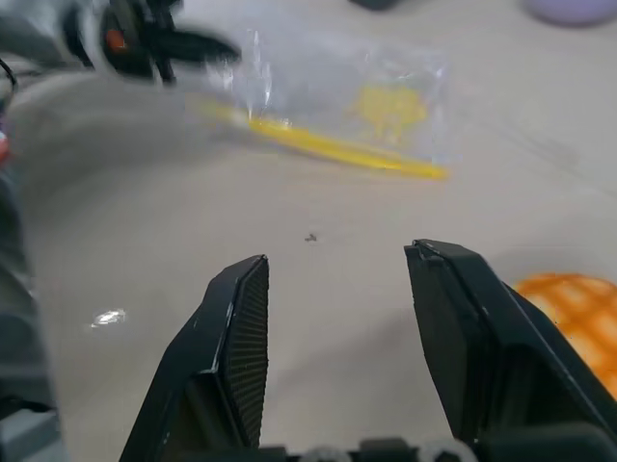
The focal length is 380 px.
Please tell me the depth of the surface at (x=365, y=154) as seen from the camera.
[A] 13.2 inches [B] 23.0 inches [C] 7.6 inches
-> A
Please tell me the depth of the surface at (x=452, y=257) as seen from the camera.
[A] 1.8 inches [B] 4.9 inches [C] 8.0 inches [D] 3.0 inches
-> D
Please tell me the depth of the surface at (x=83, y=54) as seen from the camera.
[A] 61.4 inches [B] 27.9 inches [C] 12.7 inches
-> C
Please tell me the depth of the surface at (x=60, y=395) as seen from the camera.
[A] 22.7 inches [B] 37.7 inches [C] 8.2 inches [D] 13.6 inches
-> C
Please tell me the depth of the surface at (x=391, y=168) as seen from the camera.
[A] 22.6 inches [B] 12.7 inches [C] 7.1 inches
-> B
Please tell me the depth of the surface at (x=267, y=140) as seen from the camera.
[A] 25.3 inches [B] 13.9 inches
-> B
